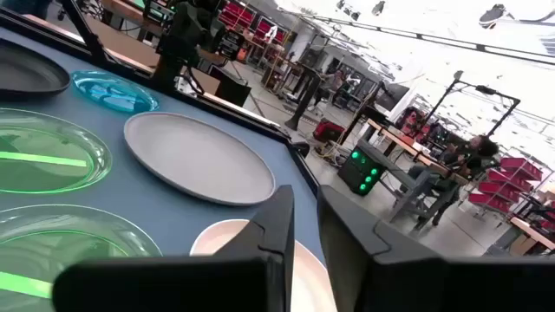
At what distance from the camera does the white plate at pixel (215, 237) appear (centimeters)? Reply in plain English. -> The white plate at pixel (215, 237) appears at a camera distance of 32.7 cm.
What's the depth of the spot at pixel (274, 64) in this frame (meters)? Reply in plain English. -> From the viewpoint of this photo, the spot at pixel (274, 64) is 5.146 m away.
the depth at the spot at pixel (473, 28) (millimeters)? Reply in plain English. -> Relative to the camera, the spot at pixel (473, 28) sits at a depth of 4288 mm.
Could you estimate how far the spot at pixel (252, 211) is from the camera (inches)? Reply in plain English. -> The spot at pixel (252, 211) appears at a camera distance of 16.8 in.
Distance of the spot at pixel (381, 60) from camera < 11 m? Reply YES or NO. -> YES
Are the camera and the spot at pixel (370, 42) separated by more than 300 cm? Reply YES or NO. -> YES
